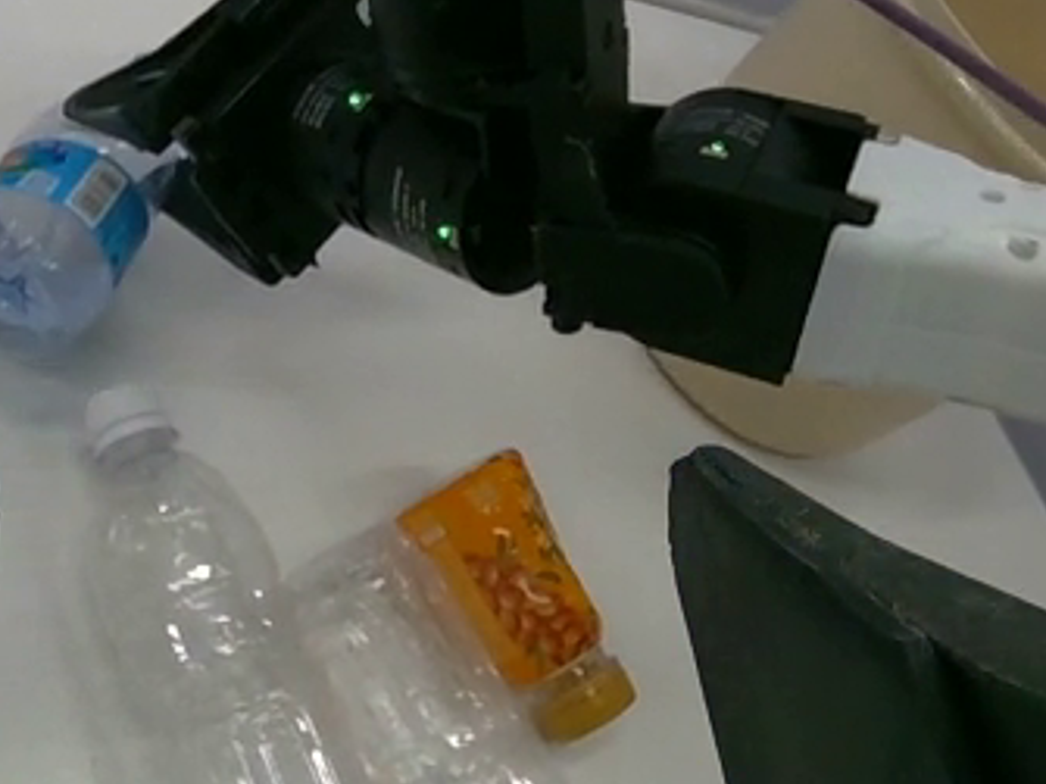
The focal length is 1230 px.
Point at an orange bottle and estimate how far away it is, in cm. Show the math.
Location: (485, 532)
Opposite edges: (455, 482), (606, 723)
Size in pixels = √((606 - 455)² + (723 - 482)²) = 284 px
Physical size ≈ 11.4 cm
Distance from the camera = focal length · physical size / size in pixels = 1230 · 11.4 / 284 = 49.4 cm
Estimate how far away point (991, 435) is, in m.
0.829
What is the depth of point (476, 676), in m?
0.482
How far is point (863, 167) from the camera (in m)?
0.343
